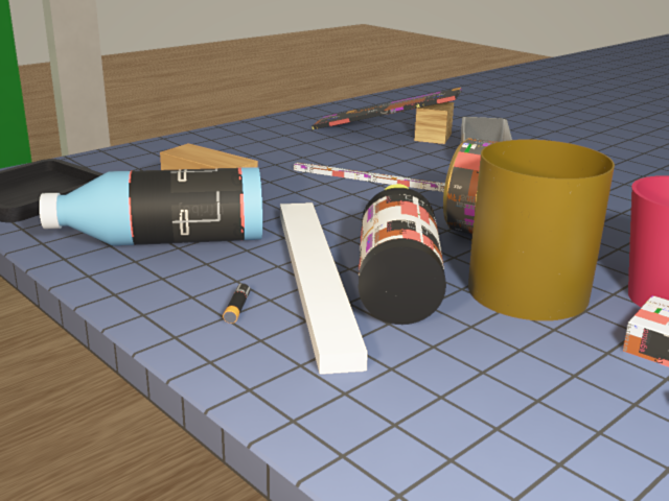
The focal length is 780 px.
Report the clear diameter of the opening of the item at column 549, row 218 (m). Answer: 0.09 metres
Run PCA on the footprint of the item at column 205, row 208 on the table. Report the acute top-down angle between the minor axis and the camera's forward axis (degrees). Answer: 9°
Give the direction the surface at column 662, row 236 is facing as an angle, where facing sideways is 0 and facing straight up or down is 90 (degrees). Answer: 8°
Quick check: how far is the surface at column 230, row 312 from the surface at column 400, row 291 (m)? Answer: 0.12 metres
